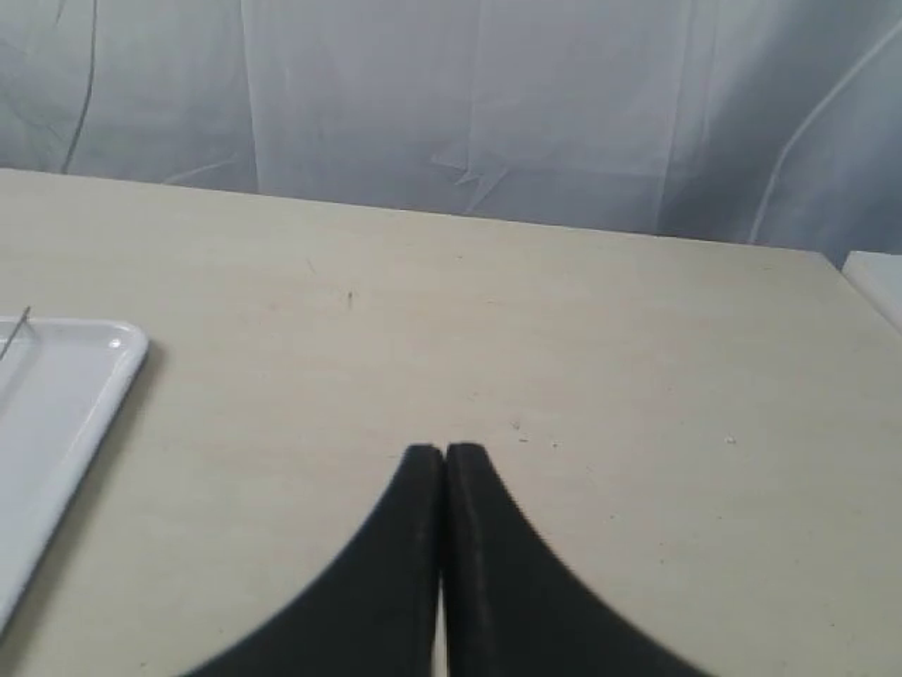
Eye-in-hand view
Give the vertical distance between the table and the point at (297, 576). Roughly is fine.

0.00m

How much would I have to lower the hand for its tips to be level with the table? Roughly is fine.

0.18m

